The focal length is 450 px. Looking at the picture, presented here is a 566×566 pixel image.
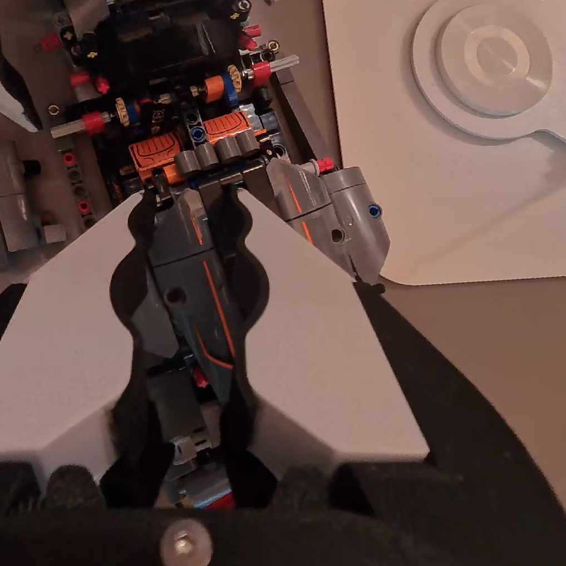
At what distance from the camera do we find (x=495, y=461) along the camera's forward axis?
0.238ft

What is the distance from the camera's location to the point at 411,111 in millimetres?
243

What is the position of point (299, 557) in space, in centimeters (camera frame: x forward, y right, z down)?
(5.3, 0.1, 2.9)

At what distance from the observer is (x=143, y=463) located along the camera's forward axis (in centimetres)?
18.5

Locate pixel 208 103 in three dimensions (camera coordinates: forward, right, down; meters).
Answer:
(0.201, -0.036, -0.085)

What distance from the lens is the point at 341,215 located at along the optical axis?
0.182 metres

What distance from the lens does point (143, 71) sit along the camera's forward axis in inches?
6.59

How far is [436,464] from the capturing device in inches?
2.77

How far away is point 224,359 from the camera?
159mm

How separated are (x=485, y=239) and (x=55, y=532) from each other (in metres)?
0.240

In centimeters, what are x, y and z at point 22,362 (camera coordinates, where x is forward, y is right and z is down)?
(7.0, -4.4, 1.3)

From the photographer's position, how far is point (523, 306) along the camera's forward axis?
25.5 cm

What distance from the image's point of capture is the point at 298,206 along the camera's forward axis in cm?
16.1
